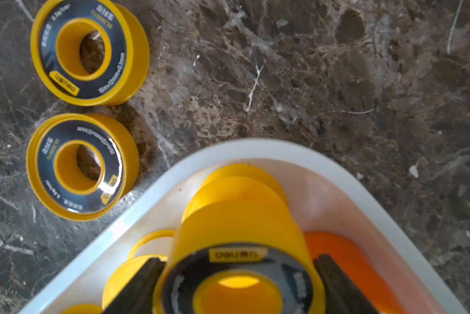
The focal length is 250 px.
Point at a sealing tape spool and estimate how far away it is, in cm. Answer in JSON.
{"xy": [76, 12], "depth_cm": 12.4}
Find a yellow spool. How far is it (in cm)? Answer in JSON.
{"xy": [238, 231], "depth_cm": 7.6}
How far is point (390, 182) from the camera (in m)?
0.146
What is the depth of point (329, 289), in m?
0.076
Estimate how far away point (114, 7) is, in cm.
12.2
